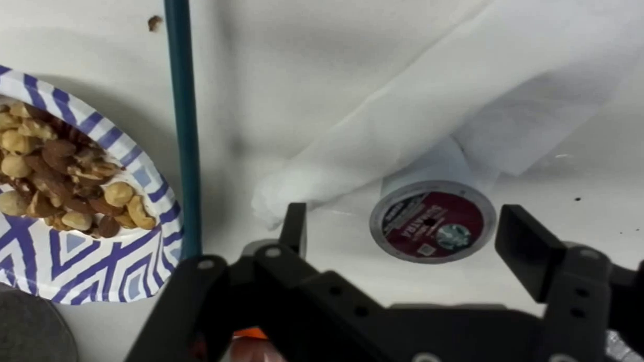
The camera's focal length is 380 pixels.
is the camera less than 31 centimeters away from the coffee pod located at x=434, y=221 yes
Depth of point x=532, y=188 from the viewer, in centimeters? Roughly 19.9 centimeters from the viewpoint.
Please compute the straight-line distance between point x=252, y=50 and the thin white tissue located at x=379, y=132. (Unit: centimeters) roughly 6.9 centimeters
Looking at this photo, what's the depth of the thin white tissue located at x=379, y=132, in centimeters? 15.6 centimeters or so.
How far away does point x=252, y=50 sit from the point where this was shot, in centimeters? 17.2 centimeters from the camera.
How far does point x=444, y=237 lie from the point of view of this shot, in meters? The camera is 0.163 meters from point x=444, y=237.
